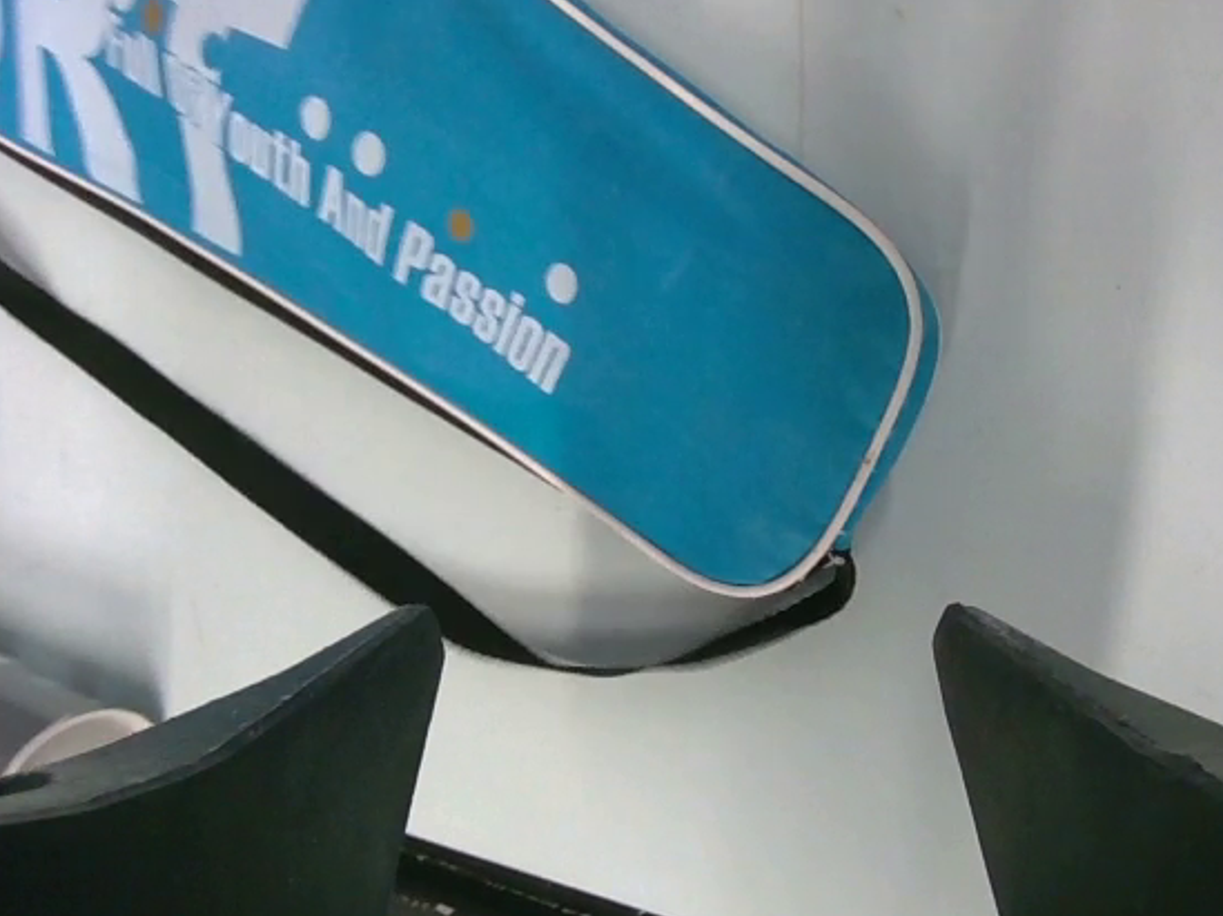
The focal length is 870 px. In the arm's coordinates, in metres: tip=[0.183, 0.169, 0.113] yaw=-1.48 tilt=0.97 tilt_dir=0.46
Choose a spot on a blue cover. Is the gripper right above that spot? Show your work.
Blue cover: at (453, 174)
Going straight down, the gripper lands at: (855, 586)
Gap right in the picture ≈ -0.102 m
Gap up in the picture ≈ 0.115 m
Picture right, in the arm's axes = (cos(yaw), sin(yaw)) = (cos(-1.48), sin(-1.48)) = (0.091, -0.996)
Picture up, in the arm's axes = (-sin(yaw), cos(yaw)) = (0.996, 0.091)
Move = gap right * picture right + gap up * picture up = -0.102 * (0.091, -0.996) + 0.115 * (0.996, 0.091) = (0.105, 0.112) m
Target = tip + move = (0.183, 0.169) + (0.105, 0.112) = (0.288, 0.281) m
Length of the move = sqrt(0.105^2 + 0.112^2) = 0.154 m
Lined up (within 0.02 m)? 0.154 >= 0.02, so no
